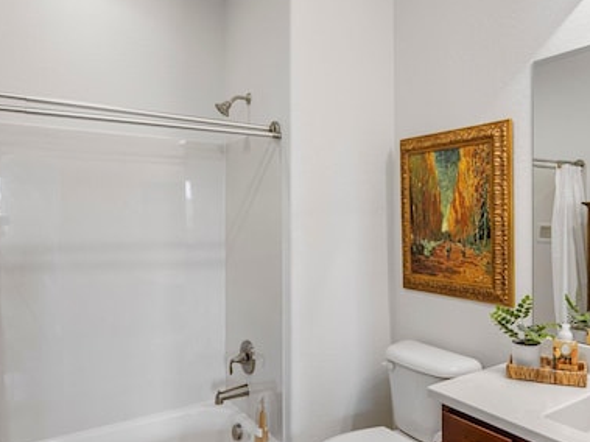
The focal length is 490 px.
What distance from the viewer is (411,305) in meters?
2.48

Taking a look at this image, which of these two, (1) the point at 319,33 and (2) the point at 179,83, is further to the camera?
(2) the point at 179,83

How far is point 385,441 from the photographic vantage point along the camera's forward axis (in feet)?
6.52

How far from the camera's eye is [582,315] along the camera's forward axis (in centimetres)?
169

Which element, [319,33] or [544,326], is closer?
[544,326]

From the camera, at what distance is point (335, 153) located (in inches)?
97.2

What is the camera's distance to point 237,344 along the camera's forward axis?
9.37 ft

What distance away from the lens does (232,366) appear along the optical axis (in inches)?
111

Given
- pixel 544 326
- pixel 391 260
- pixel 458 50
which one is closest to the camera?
pixel 544 326

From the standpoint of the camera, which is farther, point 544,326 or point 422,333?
point 422,333

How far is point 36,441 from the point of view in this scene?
8.28 ft

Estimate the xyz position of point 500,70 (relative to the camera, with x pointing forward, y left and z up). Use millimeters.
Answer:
(2029, -863, 626)

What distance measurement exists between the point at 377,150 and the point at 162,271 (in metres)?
1.38

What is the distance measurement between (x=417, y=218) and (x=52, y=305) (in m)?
1.89

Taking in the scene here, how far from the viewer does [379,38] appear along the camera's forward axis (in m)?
2.61

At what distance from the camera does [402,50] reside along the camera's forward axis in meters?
2.58

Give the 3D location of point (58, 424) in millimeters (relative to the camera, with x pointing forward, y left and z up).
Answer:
(2574, 1187, -1035)

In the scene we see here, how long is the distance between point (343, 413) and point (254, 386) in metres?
0.51

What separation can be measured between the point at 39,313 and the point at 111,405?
1.99ft

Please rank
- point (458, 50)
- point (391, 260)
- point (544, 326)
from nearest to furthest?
point (544, 326) < point (458, 50) < point (391, 260)

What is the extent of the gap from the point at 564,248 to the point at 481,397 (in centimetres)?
69

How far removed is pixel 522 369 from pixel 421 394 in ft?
1.77

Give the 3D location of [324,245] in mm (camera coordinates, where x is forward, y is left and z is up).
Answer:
(2424, -152, -122)
